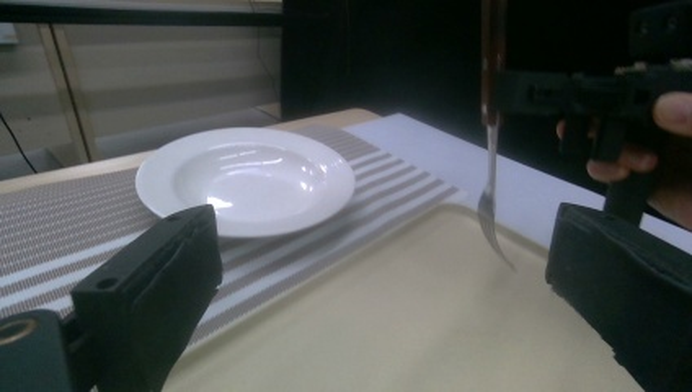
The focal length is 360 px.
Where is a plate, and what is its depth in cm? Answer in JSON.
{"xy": [275, 180], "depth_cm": 40.9}
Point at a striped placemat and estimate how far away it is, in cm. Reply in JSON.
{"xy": [72, 219], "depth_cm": 31.9}
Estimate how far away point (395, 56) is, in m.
1.047
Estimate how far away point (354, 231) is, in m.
0.359
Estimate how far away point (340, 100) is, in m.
1.384
